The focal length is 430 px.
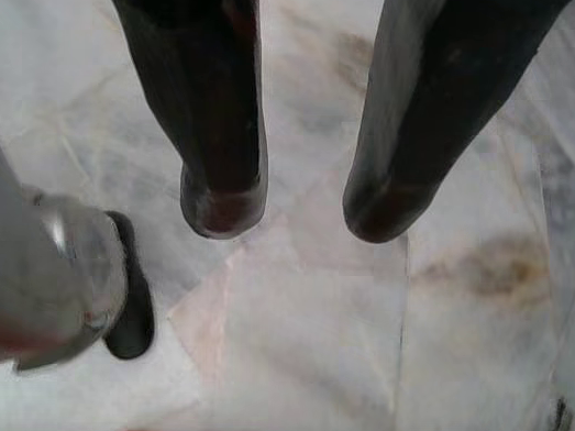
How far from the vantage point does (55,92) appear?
1.962 ft

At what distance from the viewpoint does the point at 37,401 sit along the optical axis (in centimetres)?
51.8

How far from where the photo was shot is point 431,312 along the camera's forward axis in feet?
2.140

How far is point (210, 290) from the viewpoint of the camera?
59.1 cm

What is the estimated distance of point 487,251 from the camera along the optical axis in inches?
27.44

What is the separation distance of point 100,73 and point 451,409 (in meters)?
0.702

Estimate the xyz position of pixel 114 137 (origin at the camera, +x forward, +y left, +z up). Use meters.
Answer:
(0.604, 0.243, 0.109)

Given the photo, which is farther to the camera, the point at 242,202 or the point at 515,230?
the point at 515,230

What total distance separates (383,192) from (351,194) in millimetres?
17

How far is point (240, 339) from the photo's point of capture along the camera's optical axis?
1.916ft

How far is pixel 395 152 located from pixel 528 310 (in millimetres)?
734

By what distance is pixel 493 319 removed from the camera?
673 mm

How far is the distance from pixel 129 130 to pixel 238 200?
583mm

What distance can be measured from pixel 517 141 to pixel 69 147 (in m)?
0.717

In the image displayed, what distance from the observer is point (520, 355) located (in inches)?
26.35

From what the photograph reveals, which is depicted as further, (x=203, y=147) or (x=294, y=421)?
(x=294, y=421)

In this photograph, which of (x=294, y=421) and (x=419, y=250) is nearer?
(x=294, y=421)

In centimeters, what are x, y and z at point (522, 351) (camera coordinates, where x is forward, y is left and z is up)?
(67.2, -36.2, -21.0)

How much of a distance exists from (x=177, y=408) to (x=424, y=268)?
1.334 ft

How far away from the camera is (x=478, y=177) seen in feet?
2.376

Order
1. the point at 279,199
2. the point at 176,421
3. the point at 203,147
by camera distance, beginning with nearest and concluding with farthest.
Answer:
the point at 203,147 < the point at 176,421 < the point at 279,199

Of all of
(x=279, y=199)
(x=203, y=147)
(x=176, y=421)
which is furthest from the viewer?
(x=279, y=199)

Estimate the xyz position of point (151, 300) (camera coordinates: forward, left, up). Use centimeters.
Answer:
(56.9, 18.2, -11.4)
